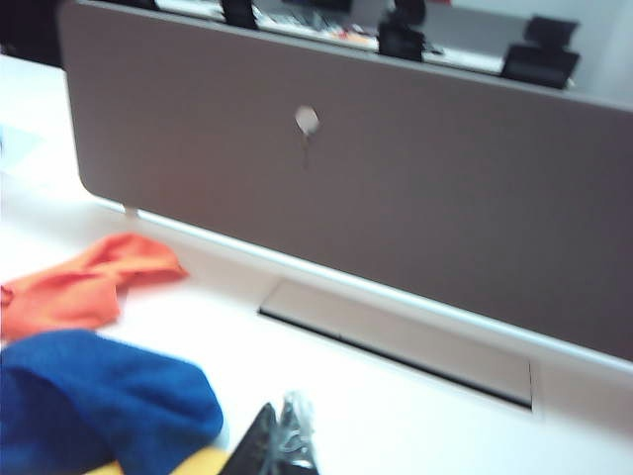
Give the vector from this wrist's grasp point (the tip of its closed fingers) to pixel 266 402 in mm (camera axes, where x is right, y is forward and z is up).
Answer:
(-54, 413, -150)

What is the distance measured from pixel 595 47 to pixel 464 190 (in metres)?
3.331

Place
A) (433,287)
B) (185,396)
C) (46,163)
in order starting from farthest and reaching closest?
(46,163), (433,287), (185,396)

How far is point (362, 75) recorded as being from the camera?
55.7 cm

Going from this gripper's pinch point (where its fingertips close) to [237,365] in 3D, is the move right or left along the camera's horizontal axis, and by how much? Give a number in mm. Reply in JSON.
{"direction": "left", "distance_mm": 94}

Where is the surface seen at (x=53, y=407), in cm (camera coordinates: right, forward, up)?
(-23.9, 40.2, -15.2)

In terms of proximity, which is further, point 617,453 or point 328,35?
point 328,35

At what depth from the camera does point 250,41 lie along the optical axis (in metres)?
0.584

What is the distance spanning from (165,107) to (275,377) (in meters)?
0.426

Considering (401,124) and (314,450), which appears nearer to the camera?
(314,450)

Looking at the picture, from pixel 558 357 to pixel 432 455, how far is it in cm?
27.7

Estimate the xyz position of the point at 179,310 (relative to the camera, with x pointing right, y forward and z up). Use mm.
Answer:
(-196, 620, -102)

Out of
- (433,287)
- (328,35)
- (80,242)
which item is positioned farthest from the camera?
(328,35)

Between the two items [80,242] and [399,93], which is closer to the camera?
[399,93]

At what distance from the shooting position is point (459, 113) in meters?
0.539

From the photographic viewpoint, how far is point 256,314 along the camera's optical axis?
633 millimetres

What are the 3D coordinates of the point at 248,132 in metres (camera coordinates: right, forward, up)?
(-0.106, 0.648, 0.150)

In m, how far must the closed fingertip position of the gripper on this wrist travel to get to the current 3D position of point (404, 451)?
0.439

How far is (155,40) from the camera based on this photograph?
62.8 cm

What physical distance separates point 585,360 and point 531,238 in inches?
8.32

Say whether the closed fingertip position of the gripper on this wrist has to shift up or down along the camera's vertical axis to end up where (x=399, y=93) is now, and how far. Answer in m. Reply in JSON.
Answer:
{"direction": "up", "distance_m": 0.212}

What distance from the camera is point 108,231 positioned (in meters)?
0.765

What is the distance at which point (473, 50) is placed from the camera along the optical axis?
3365mm

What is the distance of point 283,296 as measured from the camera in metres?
0.675

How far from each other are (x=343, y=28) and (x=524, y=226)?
3.484 metres

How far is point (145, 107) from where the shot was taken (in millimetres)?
687

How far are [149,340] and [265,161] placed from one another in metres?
0.291
